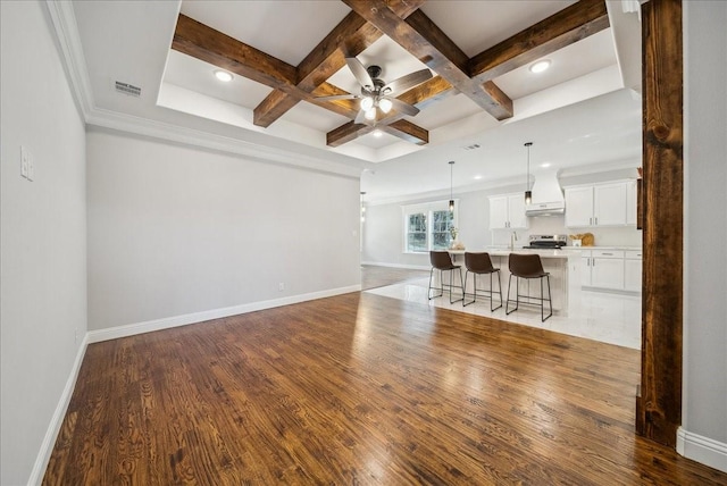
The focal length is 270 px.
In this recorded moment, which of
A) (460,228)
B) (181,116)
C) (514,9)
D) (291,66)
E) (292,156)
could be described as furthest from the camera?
(460,228)

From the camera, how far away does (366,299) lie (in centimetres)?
527

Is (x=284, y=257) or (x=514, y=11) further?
(x=284, y=257)

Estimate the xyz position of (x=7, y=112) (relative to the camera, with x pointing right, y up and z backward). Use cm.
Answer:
(-146, 53, -111)

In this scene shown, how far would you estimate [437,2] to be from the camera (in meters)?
2.05

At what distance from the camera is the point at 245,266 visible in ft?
14.5

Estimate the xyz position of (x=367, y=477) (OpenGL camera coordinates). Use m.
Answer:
(0.02, -1.16, -1.34)

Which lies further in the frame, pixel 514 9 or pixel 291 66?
pixel 291 66

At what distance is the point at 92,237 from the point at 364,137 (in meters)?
4.07

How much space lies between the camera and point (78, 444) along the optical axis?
1.58m

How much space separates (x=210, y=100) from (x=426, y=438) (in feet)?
13.8

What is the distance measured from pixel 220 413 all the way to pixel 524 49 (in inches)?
147

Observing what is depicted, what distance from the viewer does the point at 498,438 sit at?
5.24ft

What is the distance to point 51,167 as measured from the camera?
174cm

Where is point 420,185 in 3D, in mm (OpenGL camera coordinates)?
(1729, 1729, -8148)

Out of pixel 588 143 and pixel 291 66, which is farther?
pixel 588 143

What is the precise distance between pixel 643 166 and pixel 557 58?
1.76 meters

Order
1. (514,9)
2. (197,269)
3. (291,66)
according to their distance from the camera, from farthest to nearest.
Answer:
(197,269), (291,66), (514,9)

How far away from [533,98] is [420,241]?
264 inches

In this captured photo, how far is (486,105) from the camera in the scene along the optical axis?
10.6ft

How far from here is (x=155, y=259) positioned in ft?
11.8

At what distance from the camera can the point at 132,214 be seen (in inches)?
135

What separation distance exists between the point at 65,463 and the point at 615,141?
7.12 meters
